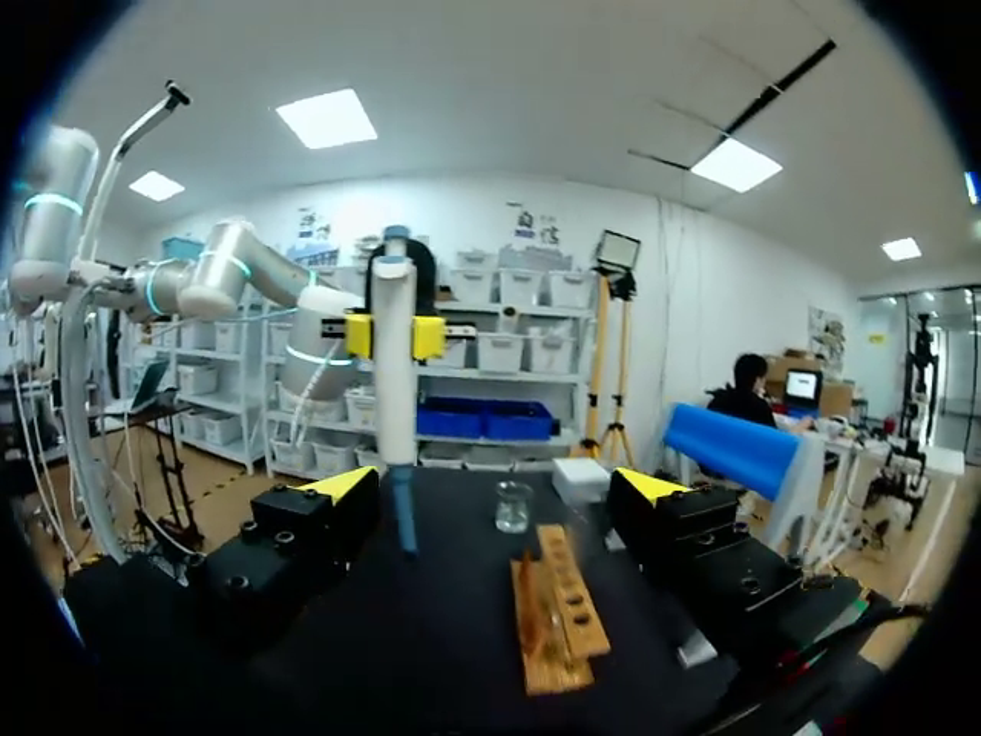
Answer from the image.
What does the white box at column 498, row 348 measure across? Answer in a sentence. -> The breadth of the white box at column 498, row 348 is about 0.25 metres.
Could you estimate how far the white box at column 498, row 348 is from the camera? Answer in a sentence. -> Relative to the camera, the white box at column 498, row 348 sits at a depth of 1.91 metres.
